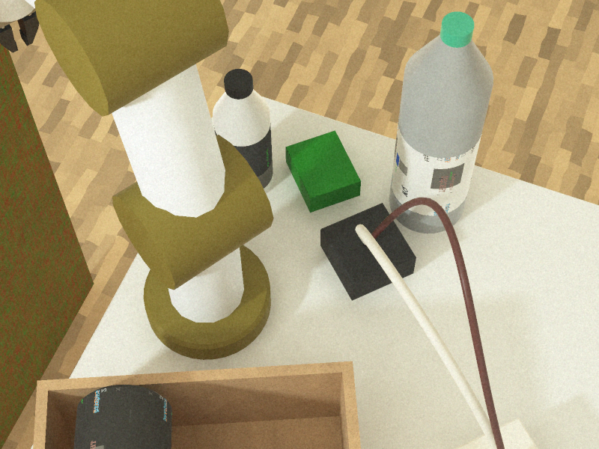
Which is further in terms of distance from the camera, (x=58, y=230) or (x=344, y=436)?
(x=58, y=230)

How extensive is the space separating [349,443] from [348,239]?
0.891 feet

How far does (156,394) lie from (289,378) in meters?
0.128

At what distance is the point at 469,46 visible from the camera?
3.372 ft

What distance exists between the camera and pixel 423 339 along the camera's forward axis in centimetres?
119.2

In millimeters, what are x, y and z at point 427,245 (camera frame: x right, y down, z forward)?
(145, 23, 1252)

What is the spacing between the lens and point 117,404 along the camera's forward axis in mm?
991

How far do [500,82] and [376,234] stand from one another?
129.4cm

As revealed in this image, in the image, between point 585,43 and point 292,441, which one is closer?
point 292,441

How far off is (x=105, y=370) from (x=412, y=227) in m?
0.378

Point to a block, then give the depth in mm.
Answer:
[323, 171], 1264 mm

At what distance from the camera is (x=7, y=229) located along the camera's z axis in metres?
1.705

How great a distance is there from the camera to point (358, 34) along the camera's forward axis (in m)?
2.449

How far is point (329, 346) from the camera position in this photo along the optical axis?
1188 millimetres

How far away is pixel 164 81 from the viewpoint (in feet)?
2.858

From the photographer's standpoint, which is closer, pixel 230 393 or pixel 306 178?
pixel 230 393

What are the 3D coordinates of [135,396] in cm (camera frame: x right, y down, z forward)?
(-14.9, 15.6, 100.0)

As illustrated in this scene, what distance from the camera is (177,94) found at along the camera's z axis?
0.890 m
